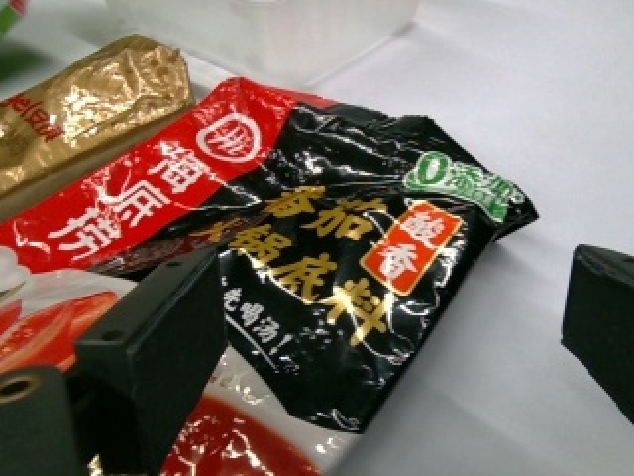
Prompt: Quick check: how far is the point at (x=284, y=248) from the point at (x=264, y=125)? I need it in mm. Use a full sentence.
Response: The Euclidean distance from the point at (x=284, y=248) to the point at (x=264, y=125) measures 74 mm.

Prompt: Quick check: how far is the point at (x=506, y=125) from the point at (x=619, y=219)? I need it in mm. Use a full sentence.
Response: The Euclidean distance from the point at (x=506, y=125) to the point at (x=619, y=219) measures 73 mm.

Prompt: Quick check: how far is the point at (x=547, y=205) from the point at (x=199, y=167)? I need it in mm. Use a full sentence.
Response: The Euclidean distance from the point at (x=547, y=205) to the point at (x=199, y=167) measures 145 mm.

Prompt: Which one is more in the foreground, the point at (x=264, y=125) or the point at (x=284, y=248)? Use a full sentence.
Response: Between the point at (x=264, y=125) and the point at (x=284, y=248), the one more in the foreground is the point at (x=284, y=248).

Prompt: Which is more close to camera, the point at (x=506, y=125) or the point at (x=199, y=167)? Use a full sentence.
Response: The nearer to the camera, of the point at (x=506, y=125) and the point at (x=199, y=167), is the point at (x=199, y=167).

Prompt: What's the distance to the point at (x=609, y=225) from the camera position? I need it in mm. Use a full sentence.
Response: The point at (x=609, y=225) has a depth from the camera of 164 mm.

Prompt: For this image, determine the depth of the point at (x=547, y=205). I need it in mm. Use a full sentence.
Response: The point at (x=547, y=205) appears at a camera distance of 175 mm.

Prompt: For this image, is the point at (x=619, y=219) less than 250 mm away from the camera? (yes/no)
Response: Yes.

